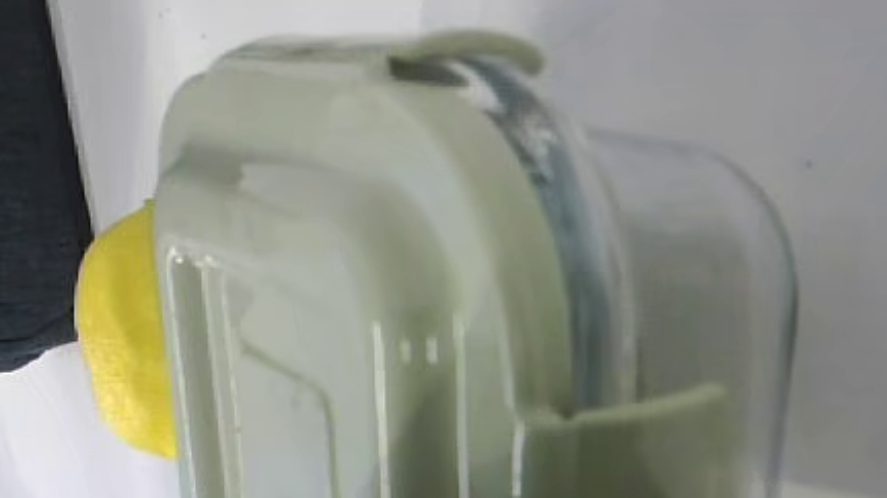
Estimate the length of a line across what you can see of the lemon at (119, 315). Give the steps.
True size ≈ 5.8 cm
Edges: (111, 227), (133, 448)
Apparent size = √((133 − 111)² + (448 − 227)²) = 222 px
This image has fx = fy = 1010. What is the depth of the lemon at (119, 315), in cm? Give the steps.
Distance = focal length × true size ÷ apparent size = 1010 × 5.8 ÷ 222 = 26.4 cm
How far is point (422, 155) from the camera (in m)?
0.100
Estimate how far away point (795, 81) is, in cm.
13.6
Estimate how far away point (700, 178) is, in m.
0.145
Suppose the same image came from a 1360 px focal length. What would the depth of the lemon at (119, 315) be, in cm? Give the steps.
Distance = focal length × true size ÷ apparent size = 1360 × 5.8 ÷ 222 = 35.5 cm
